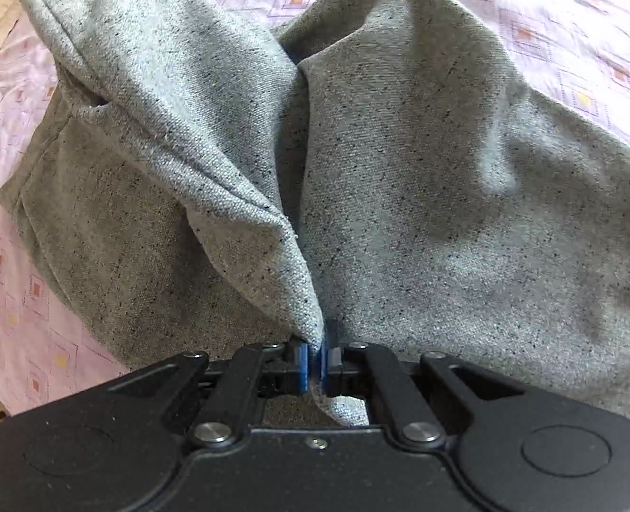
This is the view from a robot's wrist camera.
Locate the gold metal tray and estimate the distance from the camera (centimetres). There isn't a gold metal tray in this view.
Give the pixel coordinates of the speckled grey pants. (410, 202)
